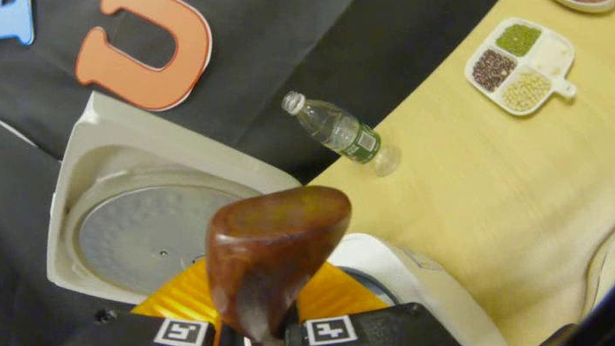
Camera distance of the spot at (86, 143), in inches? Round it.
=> 5 inches
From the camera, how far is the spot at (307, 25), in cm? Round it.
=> 43 centimetres
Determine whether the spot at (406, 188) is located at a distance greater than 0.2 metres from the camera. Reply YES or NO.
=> YES
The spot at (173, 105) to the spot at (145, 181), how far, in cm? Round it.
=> 38 centimetres
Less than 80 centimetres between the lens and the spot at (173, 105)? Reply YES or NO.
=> YES
